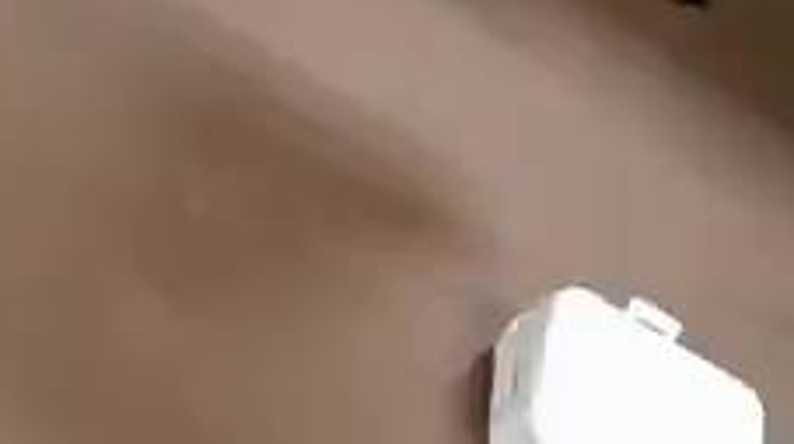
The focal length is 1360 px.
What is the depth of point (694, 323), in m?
0.66
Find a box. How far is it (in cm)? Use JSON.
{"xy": [627, 421], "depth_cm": 51.9}
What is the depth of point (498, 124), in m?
0.68
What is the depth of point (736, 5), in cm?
93.6
